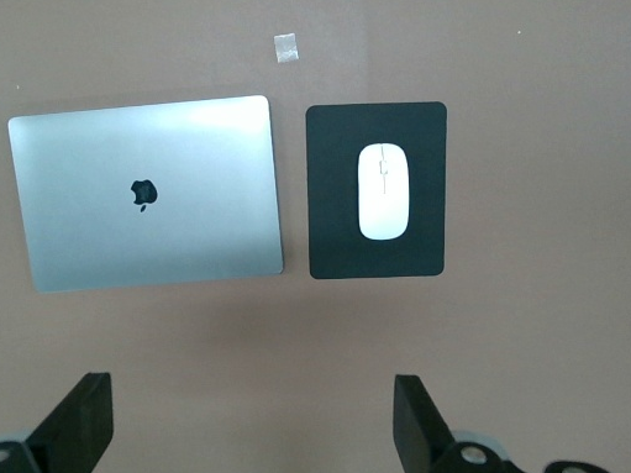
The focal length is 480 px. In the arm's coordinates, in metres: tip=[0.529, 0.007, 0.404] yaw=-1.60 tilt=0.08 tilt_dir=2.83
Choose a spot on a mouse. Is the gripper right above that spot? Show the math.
Mouse: pixel (383, 169)
Spot straight below the gripper: (283, 200)
Gap right in the picture ~ 0.117 m
Gap up in the picture ~ 0.033 m
Picture right, in the arm's axes = (cos(yaw), sin(yaw)) = (cos(-1.60), sin(-1.60)) = (-0.029, -1.000)
Picture up, in the arm's axes = (-sin(yaw), cos(yaw)) = (1.000, -0.029)
Move = gap right * picture right + gap up * picture up = 0.117 * (-0.029, -1.000) + 0.033 * (1.000, -0.029) = (0.030, -0.118) m
Target = tip + move = (0.529, 0.007) + (0.030, -0.118) = (0.559, -0.111) m
Length of the move = sqrt(0.030**2 + (-0.118)**2) = 0.122 m
Lined up (within 0.02 m)? 0.122 >= 0.02, so no
